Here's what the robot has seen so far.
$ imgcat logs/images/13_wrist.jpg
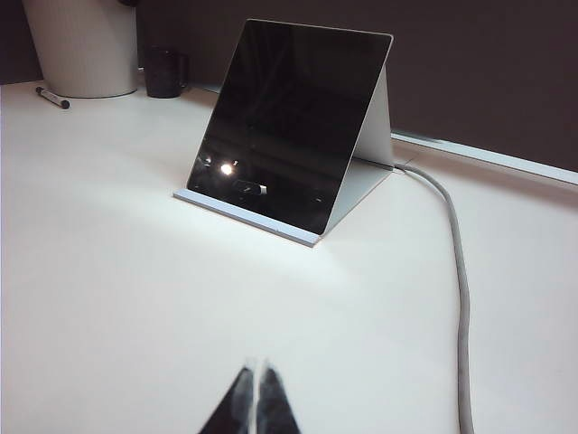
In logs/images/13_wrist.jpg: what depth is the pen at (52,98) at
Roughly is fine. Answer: The camera depth at the pen at (52,98) is 0.80m.
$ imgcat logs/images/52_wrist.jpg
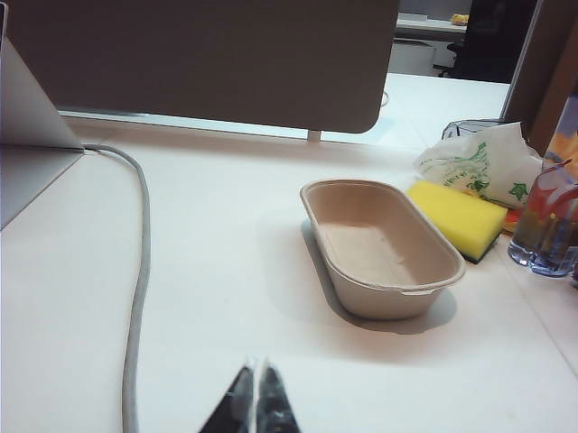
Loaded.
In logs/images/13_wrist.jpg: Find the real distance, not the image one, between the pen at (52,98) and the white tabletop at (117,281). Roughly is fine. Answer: The vector from the pen at (52,98) to the white tabletop at (117,281) has a length of 0.61m.
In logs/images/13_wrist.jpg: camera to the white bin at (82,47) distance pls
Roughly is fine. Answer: The distance between the lens and the white bin at (82,47) is 0.79m.
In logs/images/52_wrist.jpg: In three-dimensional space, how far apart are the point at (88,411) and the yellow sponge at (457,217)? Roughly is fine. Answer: The point at (88,411) and the yellow sponge at (457,217) sit about 0.37m from each other.
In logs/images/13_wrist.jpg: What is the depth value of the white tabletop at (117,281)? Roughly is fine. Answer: The picture puts the white tabletop at (117,281) at a depth of 0.36m.
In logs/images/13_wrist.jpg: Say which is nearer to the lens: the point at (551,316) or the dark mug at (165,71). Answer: Of the point at (551,316) and the dark mug at (165,71), the camera is closer to the point at (551,316).
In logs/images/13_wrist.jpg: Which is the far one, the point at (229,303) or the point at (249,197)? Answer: Measured from the camera, the farther of the point at (229,303) and the point at (249,197) is the point at (249,197).
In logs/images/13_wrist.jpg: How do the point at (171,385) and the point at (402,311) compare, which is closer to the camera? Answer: When the point at (171,385) and the point at (402,311) are compared by distance to the camera, the closer is the point at (171,385).
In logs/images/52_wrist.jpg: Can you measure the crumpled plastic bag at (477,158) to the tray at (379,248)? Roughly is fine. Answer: The crumpled plastic bag at (477,158) and the tray at (379,248) are 0.17m apart.
